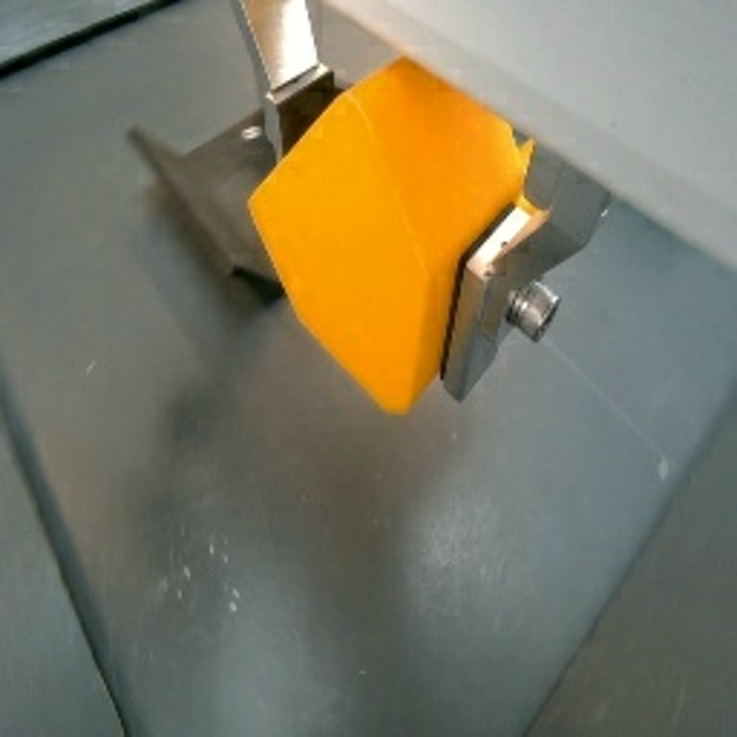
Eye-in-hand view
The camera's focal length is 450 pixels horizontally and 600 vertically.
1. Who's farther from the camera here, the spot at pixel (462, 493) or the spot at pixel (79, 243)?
The spot at pixel (79, 243)
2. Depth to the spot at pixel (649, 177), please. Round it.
0.06 metres
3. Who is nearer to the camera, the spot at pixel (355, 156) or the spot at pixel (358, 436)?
The spot at pixel (355, 156)
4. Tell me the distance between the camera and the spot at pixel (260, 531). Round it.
0.21 metres
